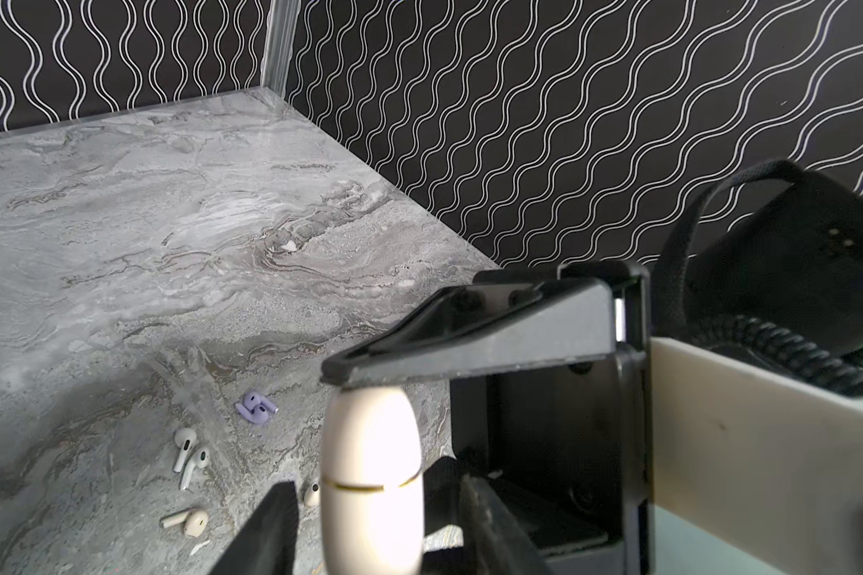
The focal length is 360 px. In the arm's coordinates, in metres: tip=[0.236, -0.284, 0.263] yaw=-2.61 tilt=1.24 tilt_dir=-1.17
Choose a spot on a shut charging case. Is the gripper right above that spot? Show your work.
Shut charging case: pixel (370, 497)
Where the gripper would land: (379, 504)
Error right in the image ≈ -0.011 m
Error up in the image ≈ -0.006 m
Image right, in the arm's axes = (cos(yaw), sin(yaw)) = (cos(-2.61), sin(-2.61)) = (-0.862, -0.507)
Image up, in the arm's axes = (-sin(yaw), cos(yaw)) = (0.507, -0.862)
Move = error right · image right + error up · image up = -0.011 · (-0.862, -0.507) + (-0.006) · (0.507, -0.862) = (0.006, 0.011) m
Goal = tip + move = (0.236, -0.284) + (0.006, 0.011) = (0.242, -0.273) m
Distance to move = √(0.006² + 0.011²) = 0.013 m
Lined up (within 0.02 m)? 0.013 < 0.02, so yes
